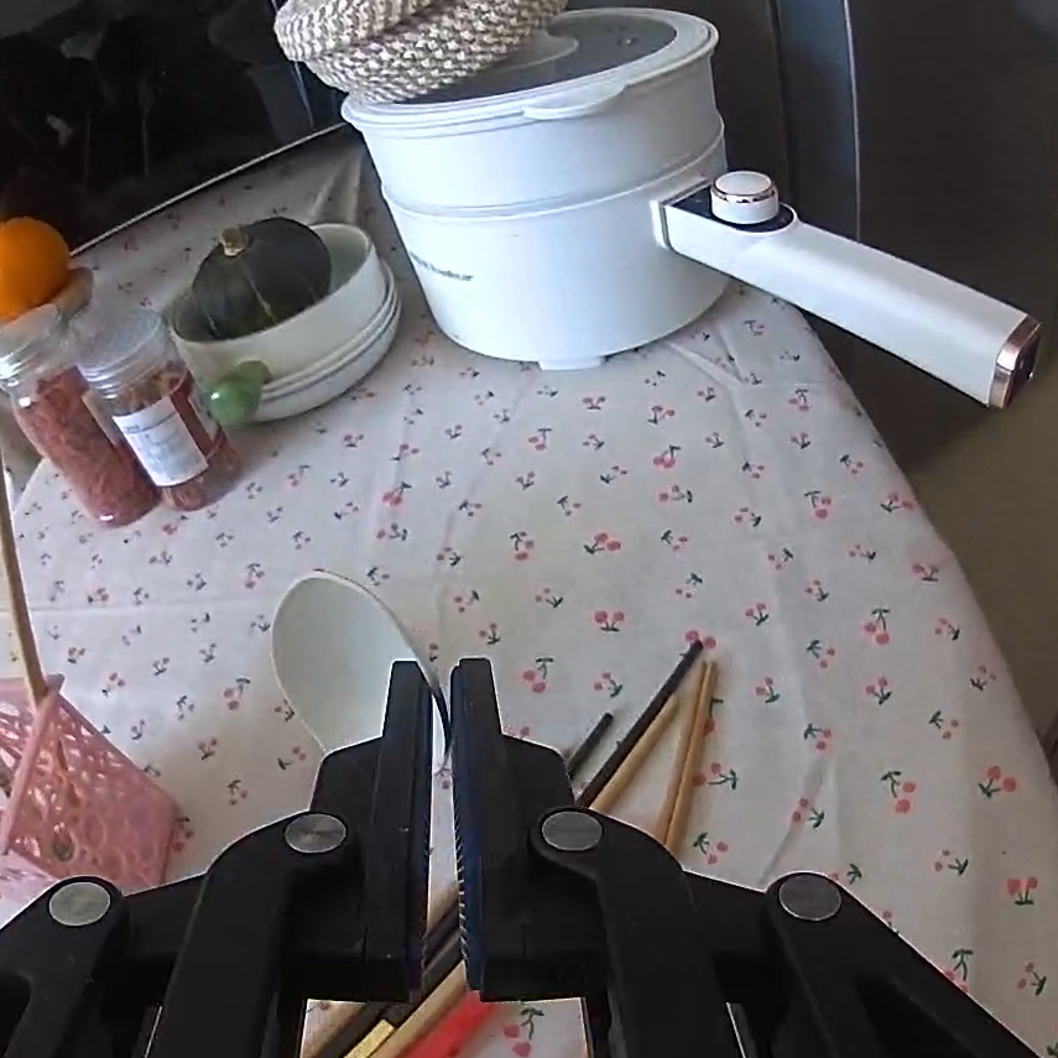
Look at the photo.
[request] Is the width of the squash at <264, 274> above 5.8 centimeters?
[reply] yes
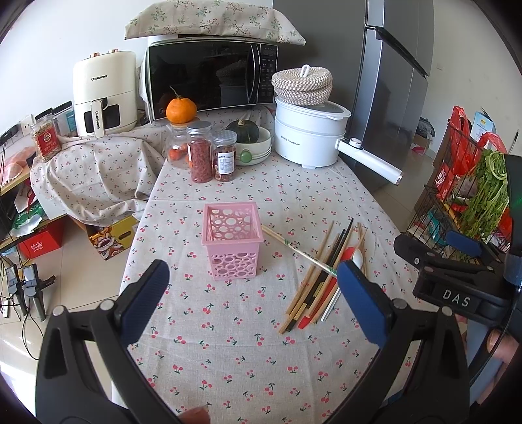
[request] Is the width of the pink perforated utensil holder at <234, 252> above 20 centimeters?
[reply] no
